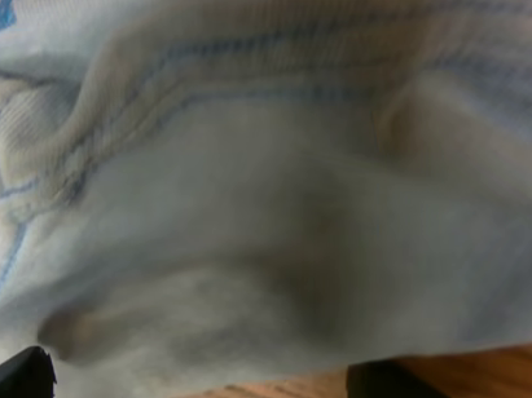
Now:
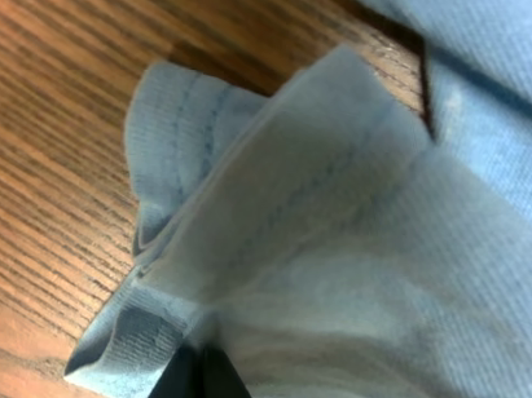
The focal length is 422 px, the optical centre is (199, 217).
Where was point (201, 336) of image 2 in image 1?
moved
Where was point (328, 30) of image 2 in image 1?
out of view
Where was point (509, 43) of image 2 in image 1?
out of view
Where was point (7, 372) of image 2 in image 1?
out of view
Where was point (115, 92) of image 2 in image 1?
out of view
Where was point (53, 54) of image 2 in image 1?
out of view
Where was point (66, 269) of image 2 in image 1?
out of view
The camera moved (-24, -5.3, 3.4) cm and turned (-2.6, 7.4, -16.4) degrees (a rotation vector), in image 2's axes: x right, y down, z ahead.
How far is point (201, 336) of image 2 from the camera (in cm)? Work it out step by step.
In image 1: it moved, so can't triangulate
Estimated depth ≈ 8.6 cm
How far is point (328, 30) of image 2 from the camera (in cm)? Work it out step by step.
In image 1: out of view, so can't triangulate
Estimated depth ≈ 7.3 cm
